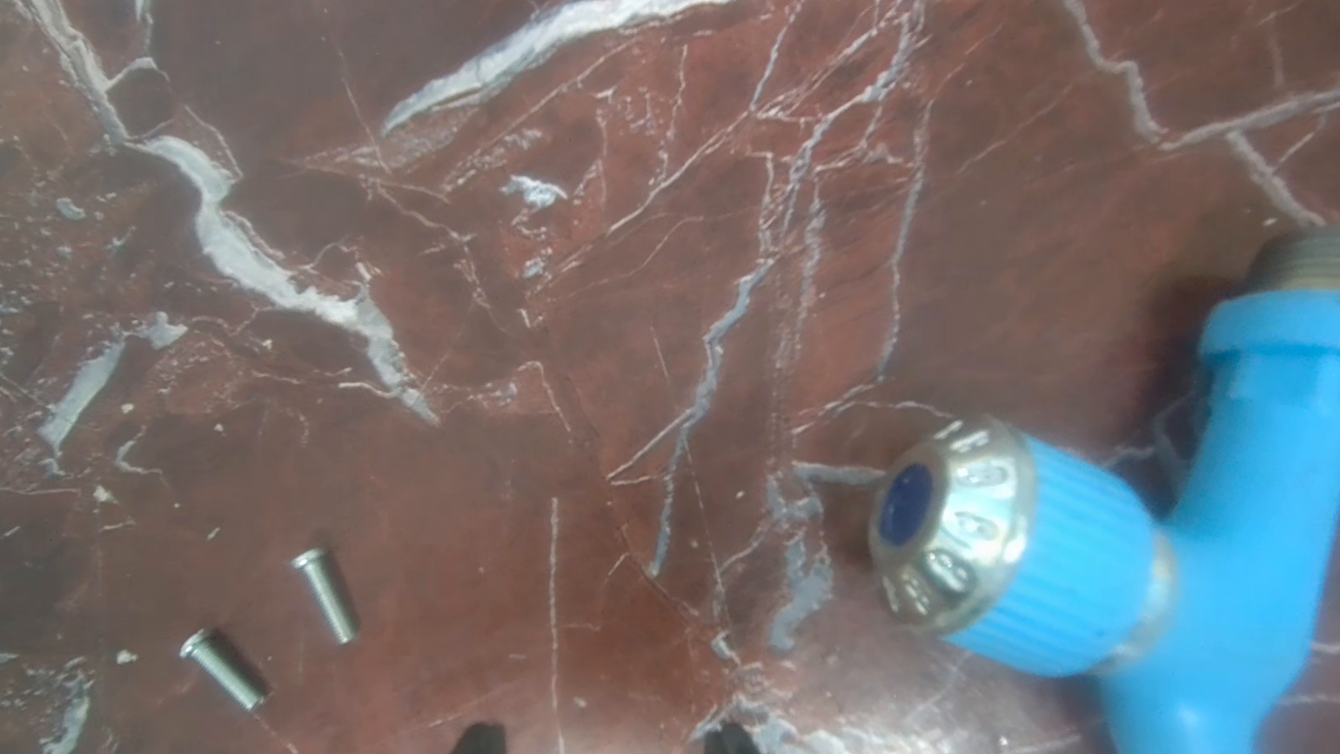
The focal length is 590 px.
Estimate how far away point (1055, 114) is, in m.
0.134
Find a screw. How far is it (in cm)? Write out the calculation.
Location: (199, 649)
Edge pixels: (190, 638), (264, 699)
Apparent size = √((264 - 190)² + (699 - 638)²) = 96 px
Physical size ≈ 2.4 cm
Distance from the camera = focal length × physical size / apparent size = 590 × 2.4 / 96 = 14.8 cm
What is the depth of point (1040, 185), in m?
0.133
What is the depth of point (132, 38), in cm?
16.9
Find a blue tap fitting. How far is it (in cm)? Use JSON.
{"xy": [1028, 562], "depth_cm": 9.1}
